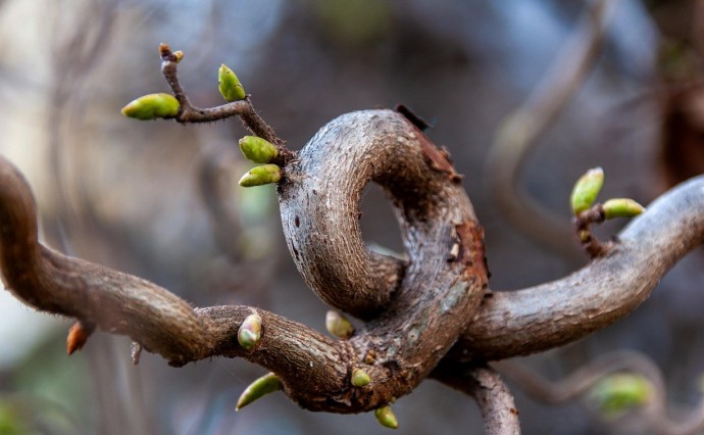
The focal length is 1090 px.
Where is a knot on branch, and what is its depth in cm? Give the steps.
Pixel: (381, 280)
Endpoints: (354, 112), (417, 382)
Apparent size = √((417 − 354)² + (382 − 112)²) = 277 px
Real size ≈ 3.5 cm
Distance from the camera = focal length × real size / apparent size = 1090 × 3.5 / 277 = 13.8 cm
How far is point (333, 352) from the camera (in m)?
0.133
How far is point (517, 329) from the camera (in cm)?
14.7
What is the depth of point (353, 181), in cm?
13.6
